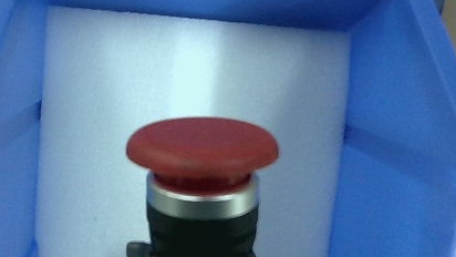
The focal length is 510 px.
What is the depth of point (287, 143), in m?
0.30
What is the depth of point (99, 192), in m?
0.30
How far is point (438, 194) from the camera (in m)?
0.21
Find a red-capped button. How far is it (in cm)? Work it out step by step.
Location: (194, 154)
Edges: (127, 155), (277, 155)
Size in pixels = 277 - 127 = 150 px
Physical size: about 4.2 cm
Depth = focal length * physical size / size in pixels = 510 * 4.2 / 150 = 14.3 cm
